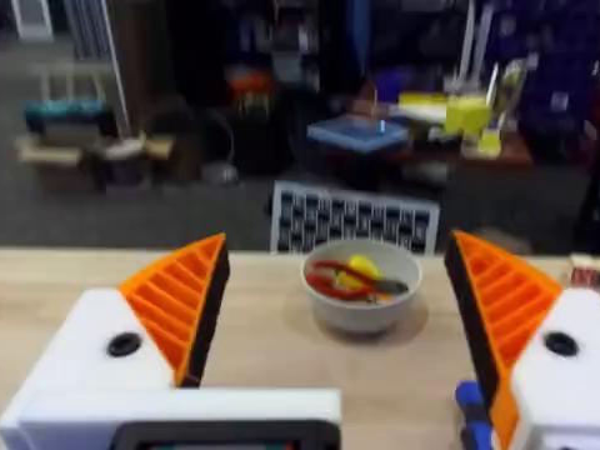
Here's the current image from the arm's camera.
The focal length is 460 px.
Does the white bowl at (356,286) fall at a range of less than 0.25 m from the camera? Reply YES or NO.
NO

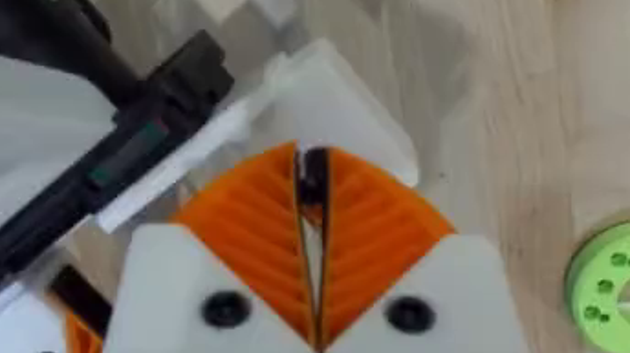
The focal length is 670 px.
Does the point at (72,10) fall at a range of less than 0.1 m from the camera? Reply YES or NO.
NO

